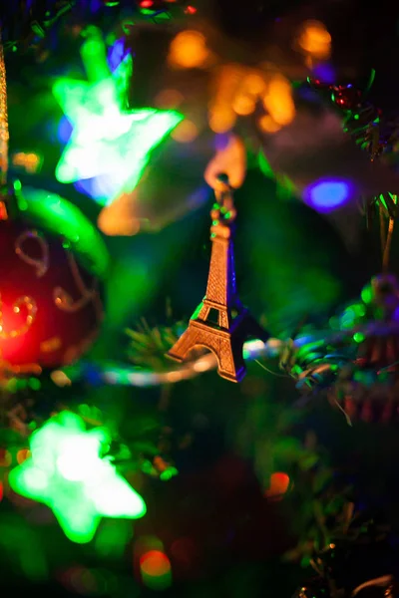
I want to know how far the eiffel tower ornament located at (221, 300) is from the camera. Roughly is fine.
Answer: Depth: 23 centimetres.
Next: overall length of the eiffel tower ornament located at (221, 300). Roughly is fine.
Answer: close to 6 centimetres
